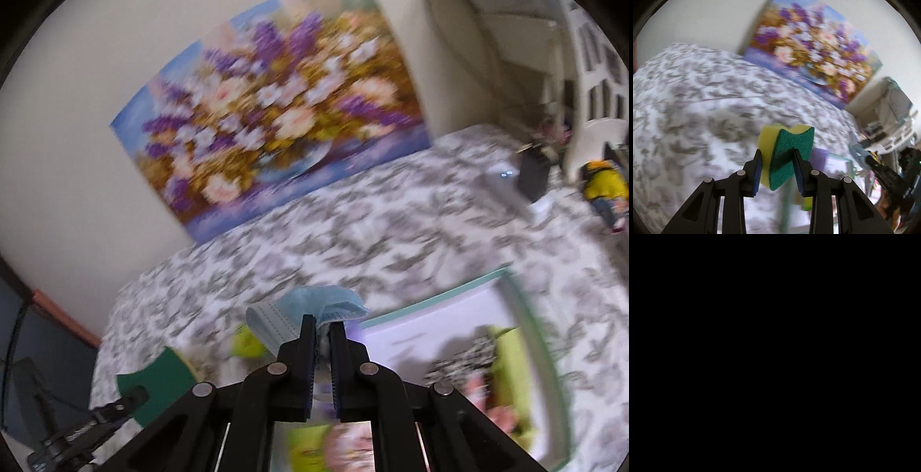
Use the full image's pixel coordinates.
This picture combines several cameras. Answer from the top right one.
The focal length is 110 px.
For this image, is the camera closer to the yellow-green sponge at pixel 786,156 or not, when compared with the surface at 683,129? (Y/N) Y.
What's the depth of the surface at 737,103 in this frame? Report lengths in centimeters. 28.1 centimeters.
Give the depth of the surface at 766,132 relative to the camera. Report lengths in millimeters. 110 millimeters.
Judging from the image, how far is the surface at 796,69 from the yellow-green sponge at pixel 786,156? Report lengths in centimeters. 42.3 centimeters.
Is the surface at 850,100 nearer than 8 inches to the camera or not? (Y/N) N.
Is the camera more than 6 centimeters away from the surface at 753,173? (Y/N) Y.
